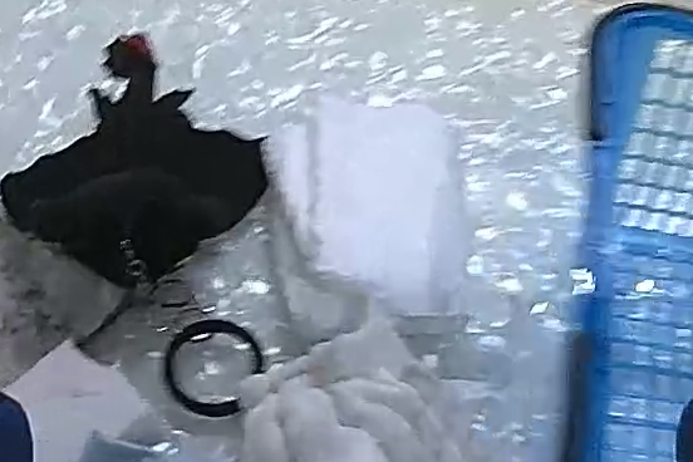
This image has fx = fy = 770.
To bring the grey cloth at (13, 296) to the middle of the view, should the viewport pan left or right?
Left
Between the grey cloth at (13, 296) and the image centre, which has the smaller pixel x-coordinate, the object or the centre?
The object
